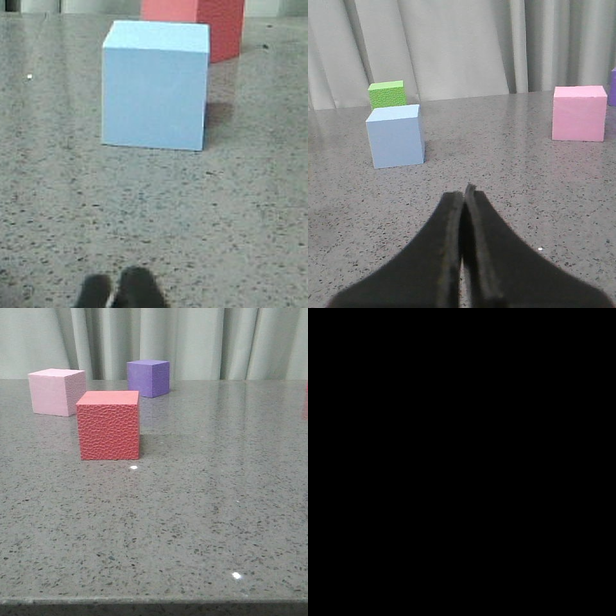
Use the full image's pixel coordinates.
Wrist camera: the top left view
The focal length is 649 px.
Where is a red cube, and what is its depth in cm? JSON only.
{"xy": [193, 12], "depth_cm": 50.4}
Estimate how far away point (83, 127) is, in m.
0.411
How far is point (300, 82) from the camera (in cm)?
49.8
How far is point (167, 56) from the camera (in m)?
0.362
